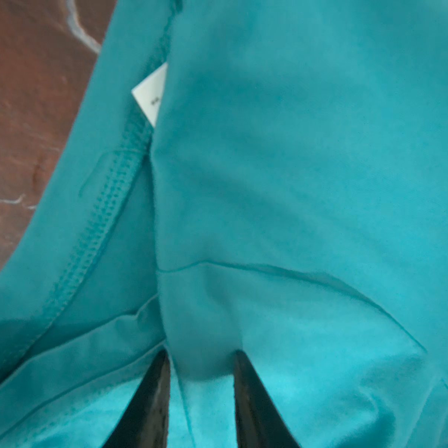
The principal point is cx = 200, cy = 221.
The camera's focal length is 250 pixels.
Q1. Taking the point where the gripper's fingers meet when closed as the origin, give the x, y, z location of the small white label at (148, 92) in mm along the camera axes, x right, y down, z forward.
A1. (-14, -85, -24)

